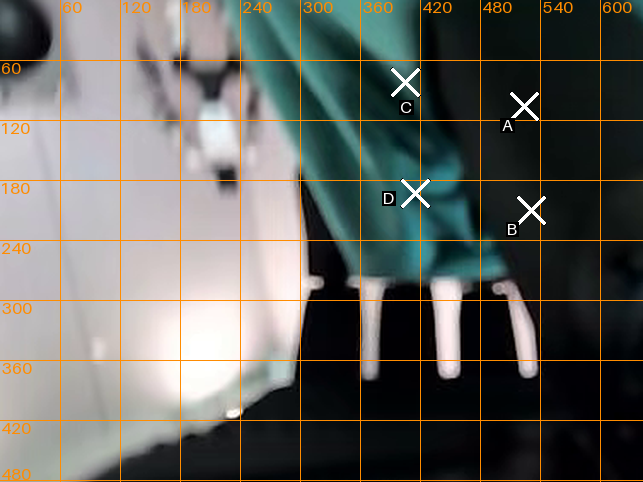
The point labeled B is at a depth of 2.7 inches.
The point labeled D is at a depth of 4.1 inches.
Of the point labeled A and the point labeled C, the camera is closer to the point labeled A.
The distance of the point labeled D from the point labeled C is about 0.8 inches.
